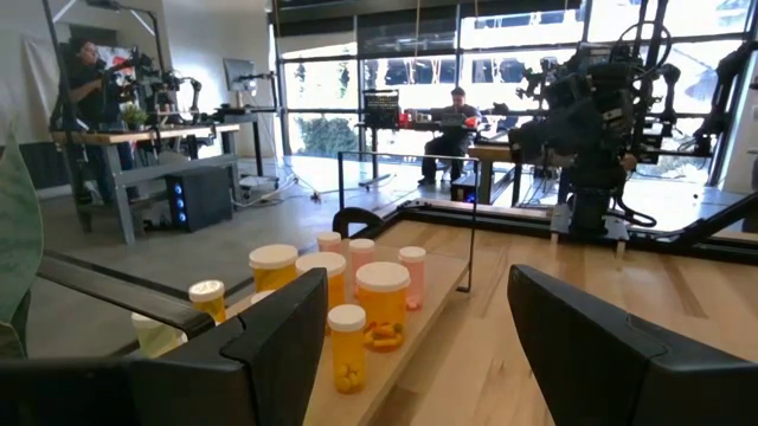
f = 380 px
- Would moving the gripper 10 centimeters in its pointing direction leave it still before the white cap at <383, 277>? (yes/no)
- Yes.
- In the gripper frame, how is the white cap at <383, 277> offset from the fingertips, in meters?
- Left 0.011 meters / down 0.104 meters / forward 0.192 meters.
